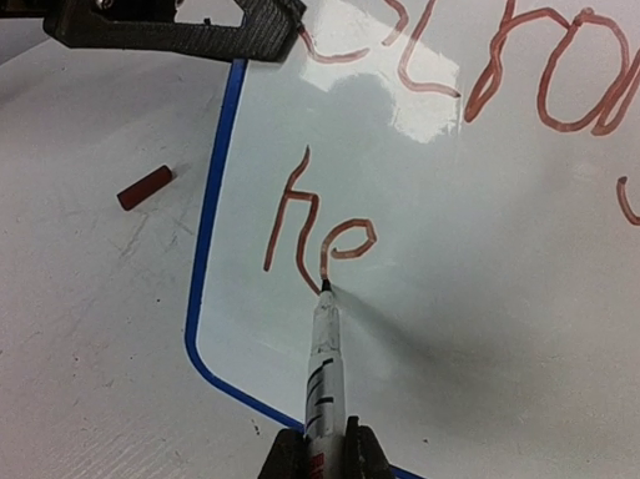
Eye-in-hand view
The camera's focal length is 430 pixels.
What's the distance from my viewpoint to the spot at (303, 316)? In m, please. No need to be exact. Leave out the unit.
0.15
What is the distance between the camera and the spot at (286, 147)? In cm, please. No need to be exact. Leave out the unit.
13
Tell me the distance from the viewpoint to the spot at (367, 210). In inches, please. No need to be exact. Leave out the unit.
5
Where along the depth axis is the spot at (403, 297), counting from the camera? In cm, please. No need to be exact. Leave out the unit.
14
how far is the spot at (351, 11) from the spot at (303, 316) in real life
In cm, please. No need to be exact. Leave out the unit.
10
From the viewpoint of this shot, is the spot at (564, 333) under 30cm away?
yes
